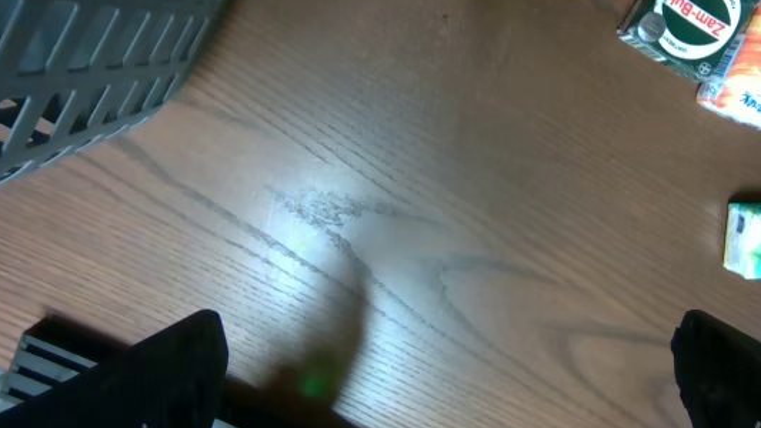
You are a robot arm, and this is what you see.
Straight-line range from the fingertips to the green Zam-Buk box located at (x=694, y=4): 284 millimeters.
